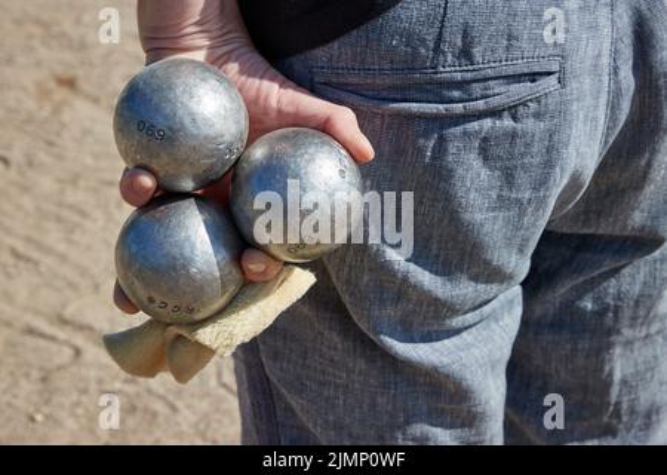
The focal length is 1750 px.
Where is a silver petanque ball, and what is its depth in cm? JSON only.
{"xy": [297, 195], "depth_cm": 95.8}
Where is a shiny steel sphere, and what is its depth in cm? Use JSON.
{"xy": [181, 123], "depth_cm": 95.8}
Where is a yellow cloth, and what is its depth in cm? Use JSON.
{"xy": [206, 333], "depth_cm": 97.4}
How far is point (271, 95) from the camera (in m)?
1.002
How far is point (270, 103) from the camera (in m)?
1.005
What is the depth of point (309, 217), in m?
0.956
